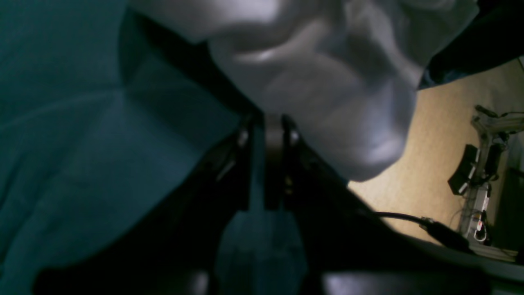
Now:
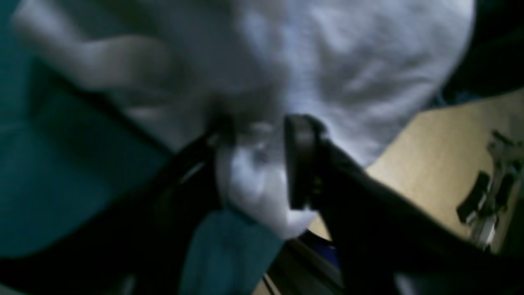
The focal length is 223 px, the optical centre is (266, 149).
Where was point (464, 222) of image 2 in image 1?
[457, 193]
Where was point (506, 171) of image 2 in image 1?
[492, 141]
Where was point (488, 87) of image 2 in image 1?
[474, 60]
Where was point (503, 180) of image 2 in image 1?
[490, 150]
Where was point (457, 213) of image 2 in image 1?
[449, 186]
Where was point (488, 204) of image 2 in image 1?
[478, 174]
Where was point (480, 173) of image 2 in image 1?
[467, 146]
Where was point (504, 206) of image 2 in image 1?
[495, 175]
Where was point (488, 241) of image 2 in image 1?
[483, 208]
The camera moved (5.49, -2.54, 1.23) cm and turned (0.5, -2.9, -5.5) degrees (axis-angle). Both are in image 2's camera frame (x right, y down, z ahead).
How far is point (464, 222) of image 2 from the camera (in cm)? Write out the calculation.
In image 1: (457, 193)
Lens distortion: small
Corrected for the turn = (457, 193) rotated by (-0.5, 2.9, 5.5) degrees = (472, 217)
Shift in x = 472 - 464 = 8 px, too small to triangulate
Estimated depth ≈ 127.8 cm
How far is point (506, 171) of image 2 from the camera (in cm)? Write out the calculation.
In image 1: (492, 141)
Lens distortion: too large to triangulate
Estimated depth ≈ 136.3 cm
